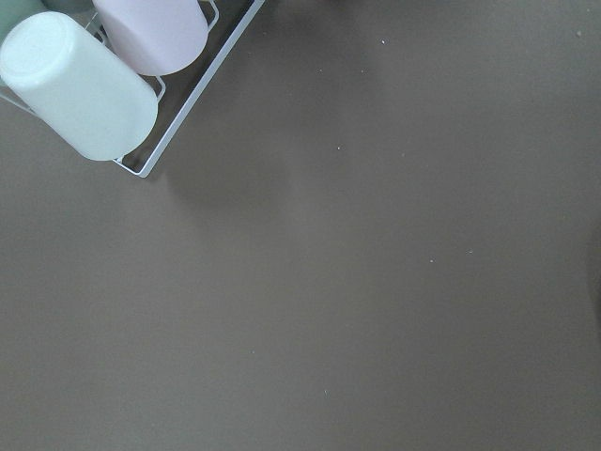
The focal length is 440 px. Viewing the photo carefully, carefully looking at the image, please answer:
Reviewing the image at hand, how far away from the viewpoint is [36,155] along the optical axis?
42.6cm

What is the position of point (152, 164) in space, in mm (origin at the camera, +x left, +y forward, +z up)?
(141, 415, 60)

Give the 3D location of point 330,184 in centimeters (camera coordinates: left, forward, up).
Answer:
(-2.7, 40.5, 4.0)

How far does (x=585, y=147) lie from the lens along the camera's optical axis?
1.288 ft

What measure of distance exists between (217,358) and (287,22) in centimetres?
32.4

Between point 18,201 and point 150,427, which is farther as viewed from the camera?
point 18,201

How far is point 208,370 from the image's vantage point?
398 millimetres

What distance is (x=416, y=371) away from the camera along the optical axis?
386 mm

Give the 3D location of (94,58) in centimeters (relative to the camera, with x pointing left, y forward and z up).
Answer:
(13.1, 27.7, 10.8)

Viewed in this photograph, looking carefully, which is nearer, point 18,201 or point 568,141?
point 568,141

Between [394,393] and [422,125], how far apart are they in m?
0.243

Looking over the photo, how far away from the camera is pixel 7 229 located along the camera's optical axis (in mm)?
421

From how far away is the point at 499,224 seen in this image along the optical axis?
1.287 feet

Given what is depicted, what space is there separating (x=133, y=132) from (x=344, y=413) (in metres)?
0.292

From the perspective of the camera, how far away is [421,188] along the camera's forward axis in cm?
39.9

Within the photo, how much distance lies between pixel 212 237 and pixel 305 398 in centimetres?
16.9

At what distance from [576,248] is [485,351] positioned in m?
0.122

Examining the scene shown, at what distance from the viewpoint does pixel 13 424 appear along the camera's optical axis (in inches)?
15.96

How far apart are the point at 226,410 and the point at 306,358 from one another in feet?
0.282

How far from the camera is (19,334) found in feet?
1.352
